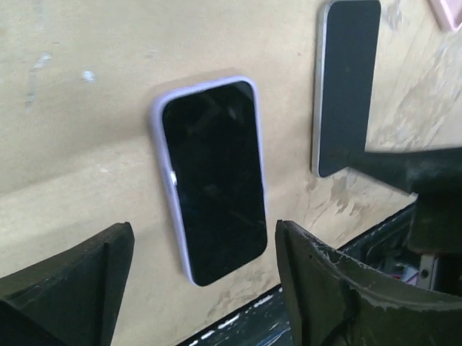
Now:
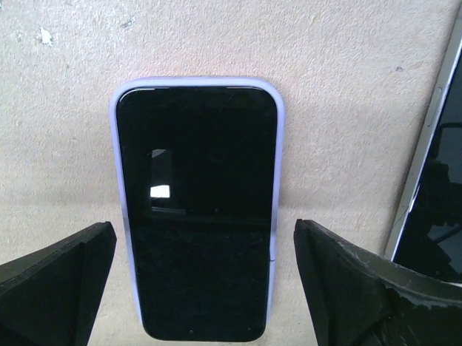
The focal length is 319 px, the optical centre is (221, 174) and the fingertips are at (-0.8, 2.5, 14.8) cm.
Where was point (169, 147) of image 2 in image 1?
[197, 136]
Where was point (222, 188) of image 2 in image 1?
[231, 154]
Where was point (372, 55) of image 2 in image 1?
[285, 47]
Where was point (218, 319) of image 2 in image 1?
[241, 248]
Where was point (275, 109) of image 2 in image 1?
[253, 92]
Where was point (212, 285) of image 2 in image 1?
[234, 224]
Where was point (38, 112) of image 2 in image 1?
[85, 140]
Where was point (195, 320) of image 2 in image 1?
[227, 256]
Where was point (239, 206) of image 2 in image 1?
[242, 163]
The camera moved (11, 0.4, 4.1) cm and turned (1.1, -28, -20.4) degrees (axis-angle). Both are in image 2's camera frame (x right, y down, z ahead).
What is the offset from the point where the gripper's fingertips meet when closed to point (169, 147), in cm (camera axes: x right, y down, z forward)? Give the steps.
Match in image 1: (197, 136)
Lens distortion: small
With the camera's turn undone = (197, 136) rotated by (-1.1, 28, 20.4) degrees = (373, 162)
Shift in x = 373 - 169 = 204 px
Pixels from centre = 373 - 221 = 152 px
Depth = (focal length * move right - pixels from centre * move ahead) / shift = (319 * 11 - 152 * 4.1) / 204 = (3509 - 623.2) / 204 = 2885.8 / 204 = 14.1 cm
Right of the camera = (x - centre x) * depth / focal length = (169 - 221) * 14.1 / 319 = -2.3 cm
Down from the camera = (y - centre y) * depth / focal length = (147 - 174) * 14.1 / 319 = -1.2 cm
Offset = (right, down, depth) - fingertips = (-2.3, -1.2, 14.1) - (-0.8, 2.5, 14.8) = (-1.5, -3.7, -0.7) cm
Is that point where the fingertips would close? no
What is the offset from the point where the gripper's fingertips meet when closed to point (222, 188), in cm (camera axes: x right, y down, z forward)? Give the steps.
Match in image 1: (231, 154)
Lens distortion: small
With the camera's turn undone = (231, 154) rotated by (-1.1, 28, 20.4) degrees = (406, 194)
Shift in x = 406 - 222 = 184 px
Pixels from centre = 406 - 221 = 185 px
Depth = (focal length * move right - pixels from centre * move ahead) / shift = (319 * 11 - 185 * 4.1) / 184 = (3509 - 758.5) / 184 = 2750.5 / 184 = 14.9 cm
Right of the camera = (x - centre x) * depth / focal length = (222 - 221) * 14.9 / 319 = 0.0 cm
Down from the camera = (y - centre y) * depth / focal length = (188 - 174) * 14.9 / 319 = 0.7 cm
Offset = (right, down, depth) - fingertips = (0.0, 0.7, 14.9) - (-0.8, 2.5, 14.8) = (0.8, -1.8, 0.1) cm
Is that point where the fingertips would close? maybe
